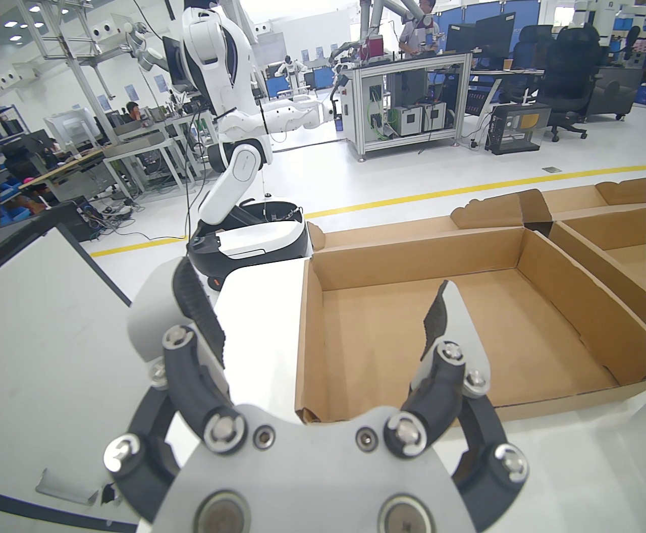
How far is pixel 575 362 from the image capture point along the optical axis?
9.28 inches

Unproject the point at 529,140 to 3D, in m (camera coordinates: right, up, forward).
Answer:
(2.358, 1.421, 2.460)

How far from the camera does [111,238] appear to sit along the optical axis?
2.487 meters

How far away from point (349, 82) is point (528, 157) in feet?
6.543

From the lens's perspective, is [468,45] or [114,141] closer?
[468,45]

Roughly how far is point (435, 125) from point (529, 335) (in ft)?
10.699

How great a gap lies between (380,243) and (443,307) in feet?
0.877

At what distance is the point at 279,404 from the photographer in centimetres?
28.4

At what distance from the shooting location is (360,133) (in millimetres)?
2707

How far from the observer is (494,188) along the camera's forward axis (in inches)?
76.48

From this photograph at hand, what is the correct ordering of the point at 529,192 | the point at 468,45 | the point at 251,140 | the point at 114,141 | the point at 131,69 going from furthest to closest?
the point at 131,69, the point at 114,141, the point at 468,45, the point at 251,140, the point at 529,192

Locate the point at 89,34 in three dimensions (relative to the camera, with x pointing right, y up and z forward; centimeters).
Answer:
(-296.7, 310.6, 272.0)

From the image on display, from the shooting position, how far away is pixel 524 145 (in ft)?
7.903

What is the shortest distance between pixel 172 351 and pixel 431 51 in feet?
12.406

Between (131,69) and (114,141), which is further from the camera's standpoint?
(131,69)

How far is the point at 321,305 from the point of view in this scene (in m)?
0.359

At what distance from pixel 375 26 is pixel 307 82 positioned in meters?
2.491

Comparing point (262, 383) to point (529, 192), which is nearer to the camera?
point (262, 383)

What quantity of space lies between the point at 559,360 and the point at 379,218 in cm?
171.5

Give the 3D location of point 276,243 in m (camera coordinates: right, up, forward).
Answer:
(-0.201, 0.141, 1.290)

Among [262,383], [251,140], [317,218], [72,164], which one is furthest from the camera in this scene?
[72,164]

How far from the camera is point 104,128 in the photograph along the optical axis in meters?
3.105

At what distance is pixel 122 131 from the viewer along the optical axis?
3.177m
